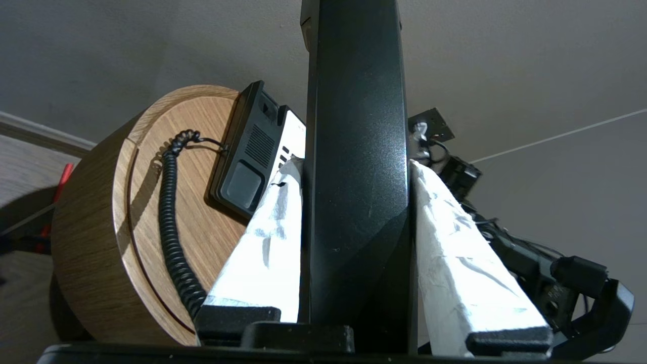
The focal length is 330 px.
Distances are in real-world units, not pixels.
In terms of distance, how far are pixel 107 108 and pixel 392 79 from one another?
72.3 cm

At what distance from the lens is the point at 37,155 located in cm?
74.8

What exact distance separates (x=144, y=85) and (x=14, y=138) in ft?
1.258

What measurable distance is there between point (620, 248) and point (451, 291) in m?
0.935

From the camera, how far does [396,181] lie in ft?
0.332

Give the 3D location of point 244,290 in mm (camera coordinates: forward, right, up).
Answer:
(67, -17, -21)

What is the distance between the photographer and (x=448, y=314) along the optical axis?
6.7 cm

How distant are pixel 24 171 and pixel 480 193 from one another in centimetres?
115.7

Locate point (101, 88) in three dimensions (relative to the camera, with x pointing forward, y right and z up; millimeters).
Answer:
(598, -413, 177)

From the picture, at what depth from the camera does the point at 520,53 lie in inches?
24.07

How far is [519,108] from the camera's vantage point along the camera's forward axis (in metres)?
0.769

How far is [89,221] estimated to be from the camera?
0.344 metres

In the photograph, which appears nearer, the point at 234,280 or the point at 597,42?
the point at 234,280

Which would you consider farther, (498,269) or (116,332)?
(116,332)

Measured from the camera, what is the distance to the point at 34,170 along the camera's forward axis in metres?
0.739

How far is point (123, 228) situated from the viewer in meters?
0.325

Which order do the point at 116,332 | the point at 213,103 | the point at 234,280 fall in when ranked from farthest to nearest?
the point at 213,103
the point at 116,332
the point at 234,280
